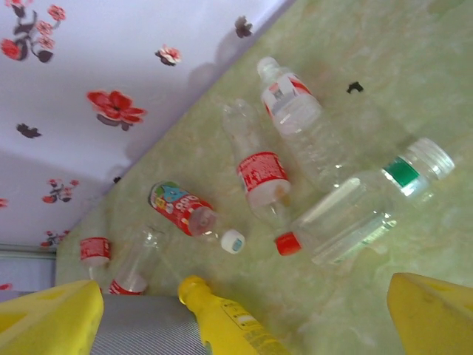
If the image is covered over from the bottom upward, is the red cap near (287, 242) hidden before the red-label bottle near (259, 174)?
(1) yes
(2) no
1
Suppose the white cap near (233, 240) and the small colourful-label bottle near (181, 209) traded containers that were each made to measure. Which would end up with spare room, the small colourful-label bottle near (181, 209) or the white cap near (233, 240)?
(1) the white cap
(2) the small colourful-label bottle
1
After rotating the image 180 degrees, would the red-label bottle near (259, 174) be shown higher than the red cap near (287, 242)?
(1) yes
(2) no
2
To check whether a tray fits between them, you run a ruler from the red-label bottle near (259, 174) toward the small colourful-label bottle near (181, 209). Which way in the picture does it point, right or left?
(1) left
(2) right
1
Suppose the small colourful-label bottle near (181, 209) gets the label 'smaller item' and the white cap near (233, 240) gets 'larger item'. Is that labeling mistaken?
(1) no
(2) yes
2
